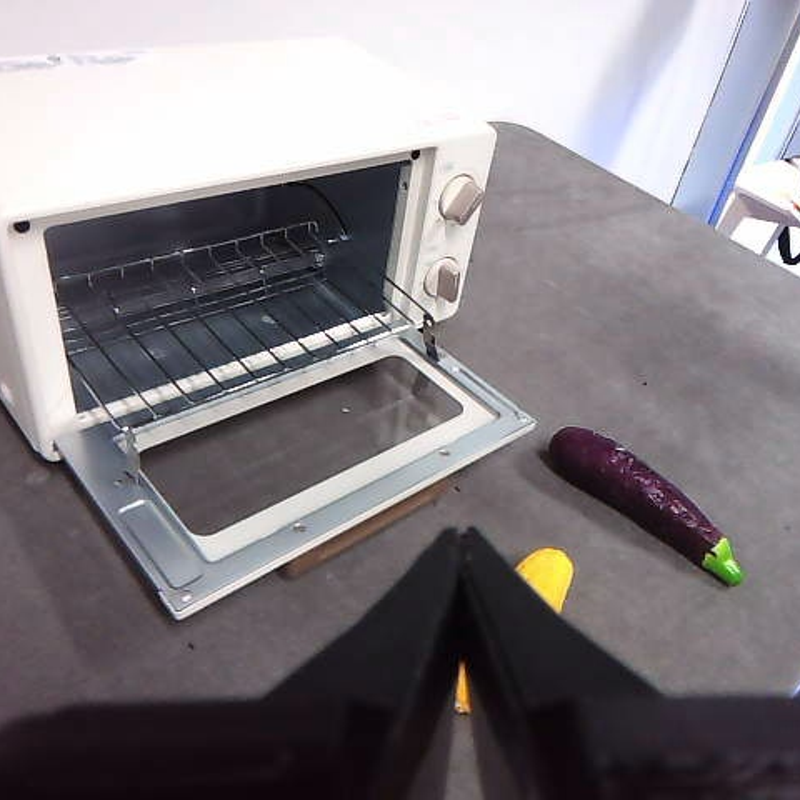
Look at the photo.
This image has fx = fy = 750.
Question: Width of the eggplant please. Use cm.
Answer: Somewhere near 3.8 cm.

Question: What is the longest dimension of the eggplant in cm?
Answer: Estimated 15.7 cm.

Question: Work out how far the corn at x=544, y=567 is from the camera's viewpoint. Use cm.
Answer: 47.8 cm from the camera.

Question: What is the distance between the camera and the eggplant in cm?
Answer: That's 57.8 cm.

